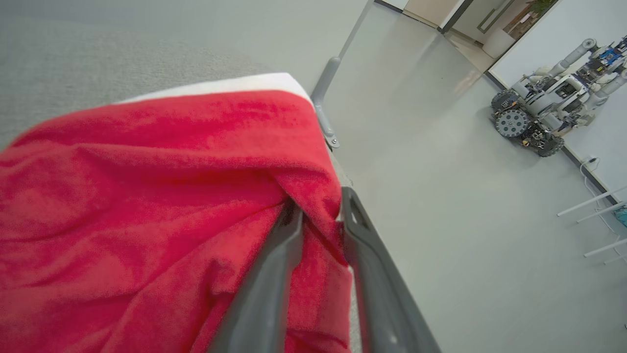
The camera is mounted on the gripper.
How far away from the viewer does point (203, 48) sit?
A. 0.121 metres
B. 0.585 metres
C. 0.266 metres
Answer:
C.
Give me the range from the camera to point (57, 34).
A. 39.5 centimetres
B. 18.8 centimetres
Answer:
B.
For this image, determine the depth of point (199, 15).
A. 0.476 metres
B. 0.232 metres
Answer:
A.
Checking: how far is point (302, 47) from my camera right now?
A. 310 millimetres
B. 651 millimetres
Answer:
B.
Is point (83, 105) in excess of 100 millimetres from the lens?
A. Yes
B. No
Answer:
A.
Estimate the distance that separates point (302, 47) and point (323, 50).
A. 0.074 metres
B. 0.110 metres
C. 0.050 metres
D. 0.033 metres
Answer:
A.
